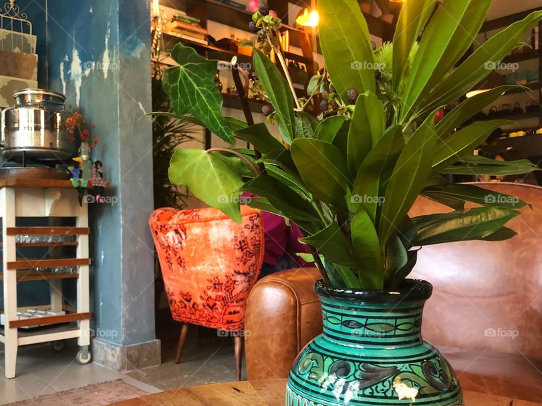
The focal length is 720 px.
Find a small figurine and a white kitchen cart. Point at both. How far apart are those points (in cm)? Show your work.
Small figurine: at (78, 178), depth: about 314.1 cm
White kitchen cart: at (33, 269), depth: about 326.7 cm
Gap across the image: about 46.2 cm
Depth gap = 326.7 - 314.1 = 12.6 cm
Straight-line distance = sqrt(gap across the image^2 + depth gap^2) = sqrt(46.2^2 + 12.6^2) = 47.9 cm
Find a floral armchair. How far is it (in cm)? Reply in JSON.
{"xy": [208, 268], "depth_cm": 299.8}
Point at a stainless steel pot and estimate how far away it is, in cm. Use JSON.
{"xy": [36, 128], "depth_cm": 318.9}
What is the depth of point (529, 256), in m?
2.076
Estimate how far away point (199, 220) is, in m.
2.959
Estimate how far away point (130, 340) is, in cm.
320.8
